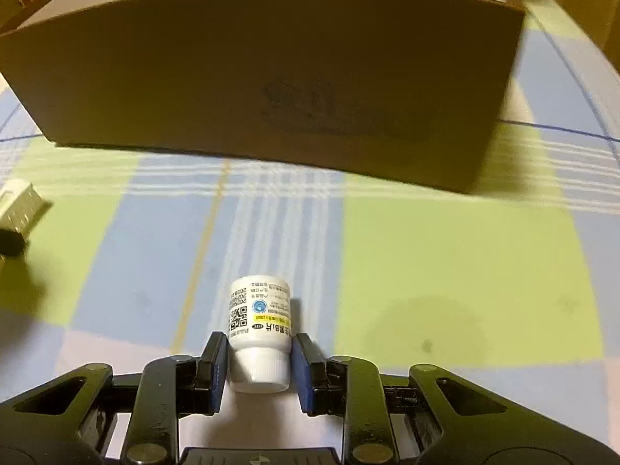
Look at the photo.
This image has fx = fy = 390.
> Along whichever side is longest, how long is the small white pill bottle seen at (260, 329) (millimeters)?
43 mm
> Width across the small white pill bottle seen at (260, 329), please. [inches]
0.9 in
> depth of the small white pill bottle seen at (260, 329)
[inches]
5.1 in
